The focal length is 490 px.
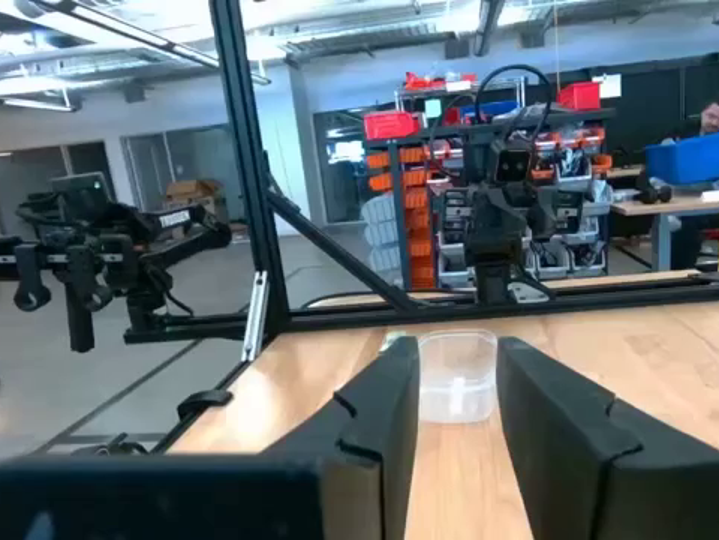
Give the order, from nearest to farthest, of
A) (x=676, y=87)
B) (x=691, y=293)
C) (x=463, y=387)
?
(x=463, y=387) → (x=691, y=293) → (x=676, y=87)

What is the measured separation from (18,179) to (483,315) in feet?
21.224

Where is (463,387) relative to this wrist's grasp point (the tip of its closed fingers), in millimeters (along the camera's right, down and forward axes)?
(85, 101, 378)

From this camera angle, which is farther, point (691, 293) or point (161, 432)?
point (161, 432)

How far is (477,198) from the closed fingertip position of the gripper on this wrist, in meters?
0.497

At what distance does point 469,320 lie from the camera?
29.63 inches

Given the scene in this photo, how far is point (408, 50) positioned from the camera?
17.056ft

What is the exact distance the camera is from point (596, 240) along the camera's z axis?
210.7 cm

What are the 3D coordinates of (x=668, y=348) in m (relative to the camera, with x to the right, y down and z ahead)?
(0.377, 0.096, 0.552)

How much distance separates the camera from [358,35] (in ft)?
16.245

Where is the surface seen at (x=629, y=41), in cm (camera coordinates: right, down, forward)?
(263.7, -223.3, 446.2)

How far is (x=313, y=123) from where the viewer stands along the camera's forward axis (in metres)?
5.432

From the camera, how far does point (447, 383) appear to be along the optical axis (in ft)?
1.794

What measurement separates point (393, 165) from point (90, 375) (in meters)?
2.467

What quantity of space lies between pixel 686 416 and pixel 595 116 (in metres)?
1.939

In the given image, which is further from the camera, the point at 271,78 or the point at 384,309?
the point at 271,78

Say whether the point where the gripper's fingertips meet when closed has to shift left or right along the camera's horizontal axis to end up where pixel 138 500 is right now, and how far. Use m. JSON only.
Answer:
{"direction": "left", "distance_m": 0.038}

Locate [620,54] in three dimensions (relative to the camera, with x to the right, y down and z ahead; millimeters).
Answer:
(2561, -2111, 4492)

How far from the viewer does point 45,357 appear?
12.828 ft

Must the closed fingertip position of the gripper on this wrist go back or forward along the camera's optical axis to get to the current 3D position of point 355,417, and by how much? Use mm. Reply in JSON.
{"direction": "back", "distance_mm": 39}

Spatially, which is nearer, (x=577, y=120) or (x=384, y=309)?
(x=384, y=309)

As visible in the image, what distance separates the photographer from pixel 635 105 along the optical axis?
347.1 centimetres

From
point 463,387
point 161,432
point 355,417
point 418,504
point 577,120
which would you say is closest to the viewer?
point 355,417

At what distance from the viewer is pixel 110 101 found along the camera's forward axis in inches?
220.64

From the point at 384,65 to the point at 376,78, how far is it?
16.3 centimetres

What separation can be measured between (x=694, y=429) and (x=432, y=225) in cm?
236.8

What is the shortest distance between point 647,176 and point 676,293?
1.989m
